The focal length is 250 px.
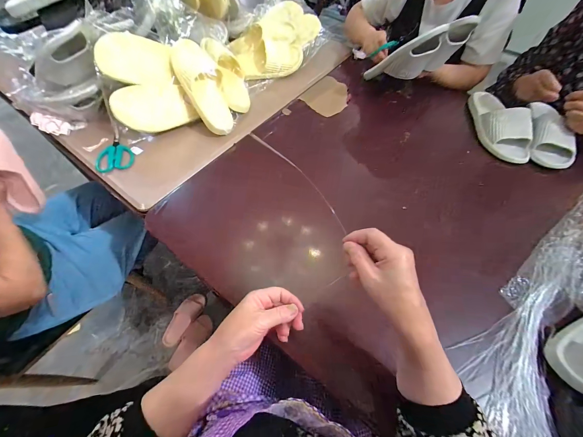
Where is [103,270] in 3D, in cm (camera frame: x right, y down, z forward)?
(-58.8, 16.3, 77.5)

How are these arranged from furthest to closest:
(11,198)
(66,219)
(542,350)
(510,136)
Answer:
(66,219)
(510,136)
(11,198)
(542,350)

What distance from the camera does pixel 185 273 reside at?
1.244m

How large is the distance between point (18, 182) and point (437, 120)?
1168mm

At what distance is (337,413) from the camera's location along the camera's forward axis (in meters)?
0.425

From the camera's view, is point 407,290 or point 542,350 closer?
point 407,290

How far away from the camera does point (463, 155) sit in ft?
2.378

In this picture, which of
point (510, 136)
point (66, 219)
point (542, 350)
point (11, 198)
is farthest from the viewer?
point (66, 219)

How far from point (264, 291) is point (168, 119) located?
0.566 metres

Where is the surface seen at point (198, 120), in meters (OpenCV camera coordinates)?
(-0.262, -0.276, 0.699)

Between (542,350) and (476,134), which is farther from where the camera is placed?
(476,134)

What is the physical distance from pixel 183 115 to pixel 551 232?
930mm

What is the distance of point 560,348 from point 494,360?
0.099 m

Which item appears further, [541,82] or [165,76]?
[541,82]

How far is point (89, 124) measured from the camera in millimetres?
702

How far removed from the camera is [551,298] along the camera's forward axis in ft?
1.567

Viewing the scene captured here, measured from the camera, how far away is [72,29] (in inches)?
21.27

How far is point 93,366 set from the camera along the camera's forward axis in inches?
41.67

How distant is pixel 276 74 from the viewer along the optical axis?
2.698 ft

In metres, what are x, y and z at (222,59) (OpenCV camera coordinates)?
(-0.191, -0.439, 0.684)

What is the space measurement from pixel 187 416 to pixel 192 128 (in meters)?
0.656

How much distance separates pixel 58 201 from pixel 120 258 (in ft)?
0.972

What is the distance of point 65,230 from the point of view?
0.792m
